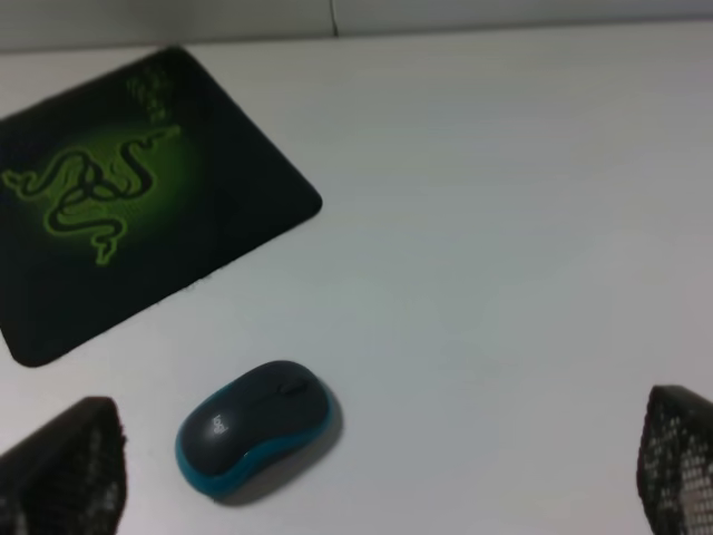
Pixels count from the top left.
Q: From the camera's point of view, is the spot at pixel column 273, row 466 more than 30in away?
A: No
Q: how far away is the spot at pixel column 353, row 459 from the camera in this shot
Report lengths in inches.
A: 16.3in
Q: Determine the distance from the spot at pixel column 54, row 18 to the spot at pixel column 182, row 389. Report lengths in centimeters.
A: 41.9cm
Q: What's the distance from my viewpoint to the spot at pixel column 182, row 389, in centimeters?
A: 45.2cm
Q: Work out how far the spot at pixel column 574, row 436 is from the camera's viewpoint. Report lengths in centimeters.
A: 40.8cm
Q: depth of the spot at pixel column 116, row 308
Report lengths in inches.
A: 19.4in
